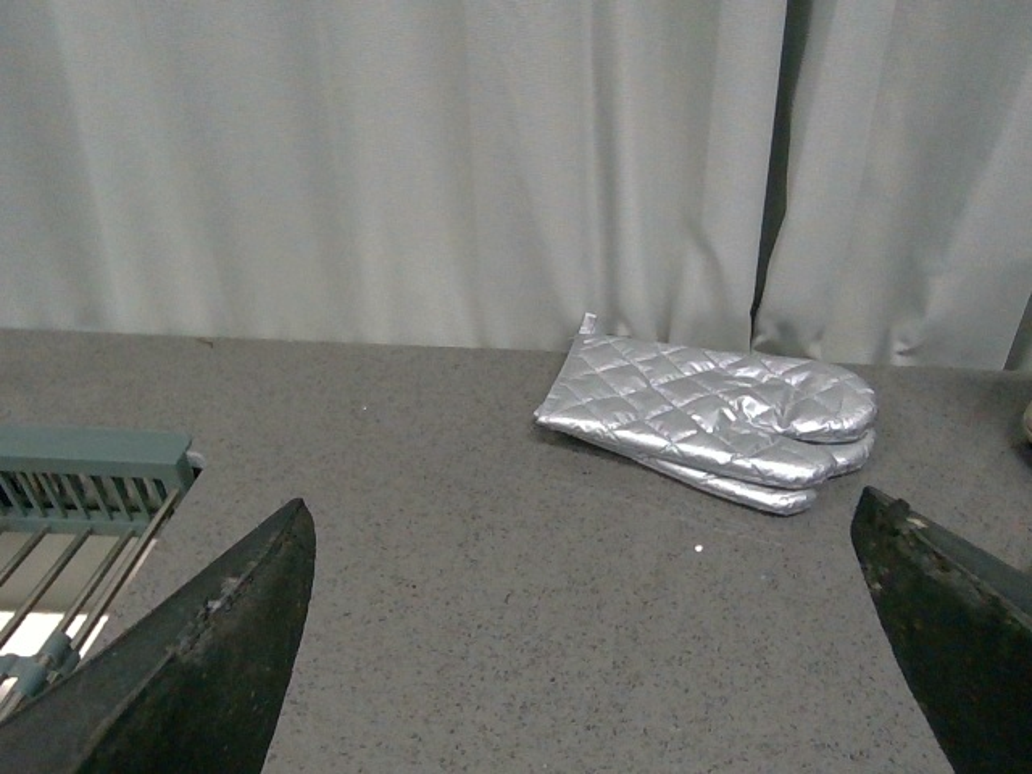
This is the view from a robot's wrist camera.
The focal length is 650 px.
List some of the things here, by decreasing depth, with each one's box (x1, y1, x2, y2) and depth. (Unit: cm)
white curtain: [0, 0, 1032, 368], 56.6 cm
silver quilted oven mitt: [535, 314, 877, 514], 50.0 cm
gray dish rack: [0, 426, 202, 719], 50.0 cm

